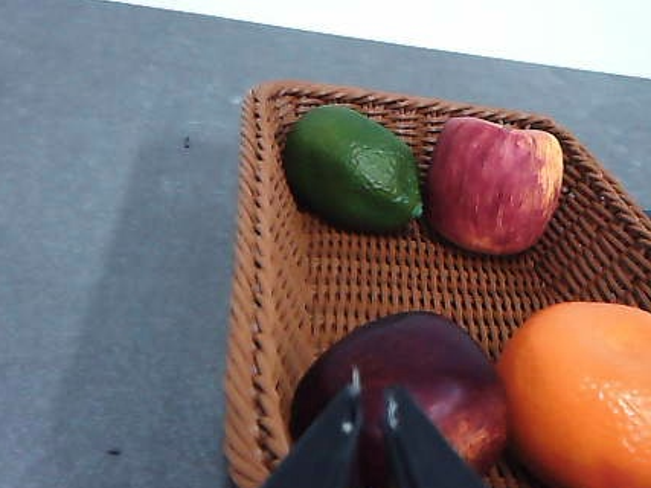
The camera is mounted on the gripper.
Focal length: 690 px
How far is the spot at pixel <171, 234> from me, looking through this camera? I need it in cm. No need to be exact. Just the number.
37
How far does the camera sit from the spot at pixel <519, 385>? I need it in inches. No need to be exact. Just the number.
9
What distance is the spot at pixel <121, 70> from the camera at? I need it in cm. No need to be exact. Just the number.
55
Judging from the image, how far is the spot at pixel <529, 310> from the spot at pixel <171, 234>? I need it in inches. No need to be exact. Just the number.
7
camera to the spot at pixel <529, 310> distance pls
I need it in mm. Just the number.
340
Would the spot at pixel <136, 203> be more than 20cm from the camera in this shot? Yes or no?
yes
